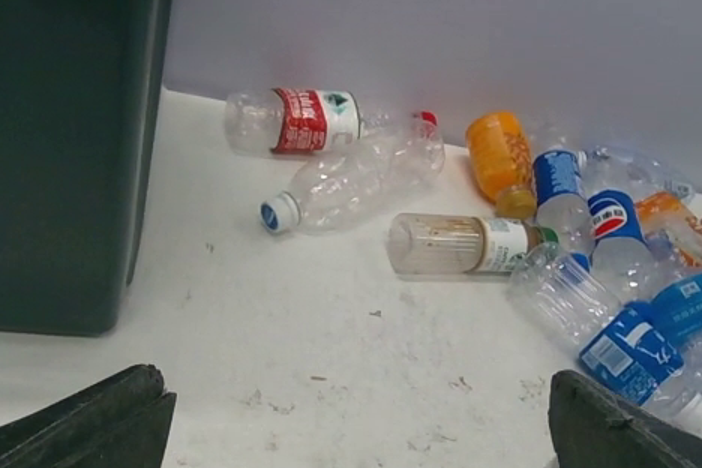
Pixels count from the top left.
Prompt: For alignment with the cap located at <281, 215>, is a left correction of the hand required? Answer yes or no.
Response: yes

Prompt: fingertips to the cap located at <281, 215>, forward component along the gripper's pointing direction only (centimeters)? Just the number.
Response: 34.3

